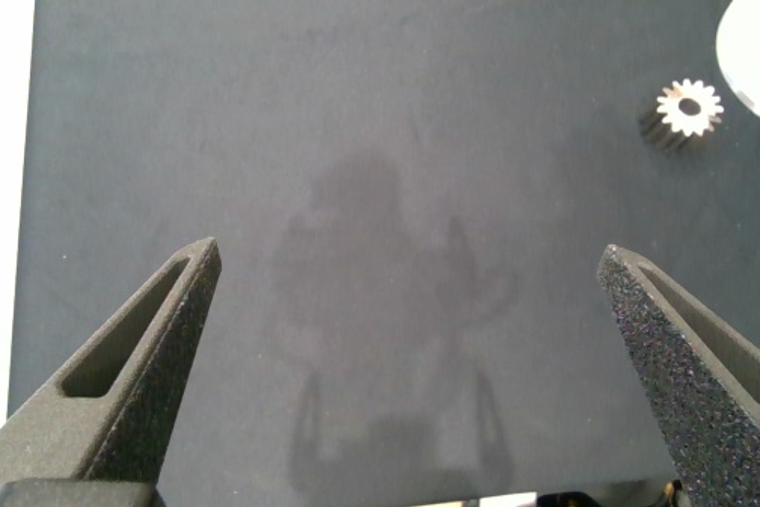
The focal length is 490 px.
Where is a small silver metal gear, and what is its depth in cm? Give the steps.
Position in the image: (676, 122)
Edges: (663, 88), (694, 138)
Apparent size = sqrt((694 - 663)**2 + (138 - 88)**2) = 59 px
Actual size ~ 4.0 cm
Depth = focal length * actual size / apparent size = 490 * 4.0 / 59 = 33.2 cm
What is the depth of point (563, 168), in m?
0.348
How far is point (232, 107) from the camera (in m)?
0.370
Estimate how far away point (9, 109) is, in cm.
37.8
